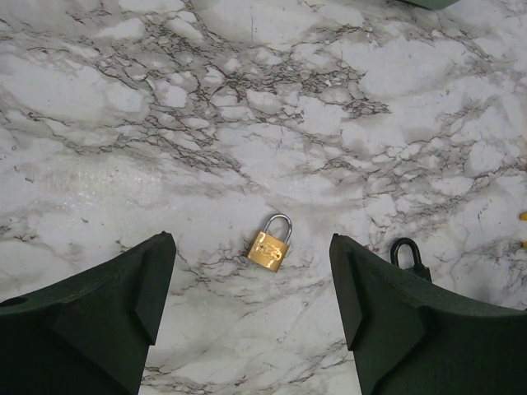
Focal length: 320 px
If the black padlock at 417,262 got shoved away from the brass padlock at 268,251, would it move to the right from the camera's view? Yes
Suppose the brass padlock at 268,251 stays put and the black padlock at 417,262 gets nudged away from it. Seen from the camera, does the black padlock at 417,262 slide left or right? Right
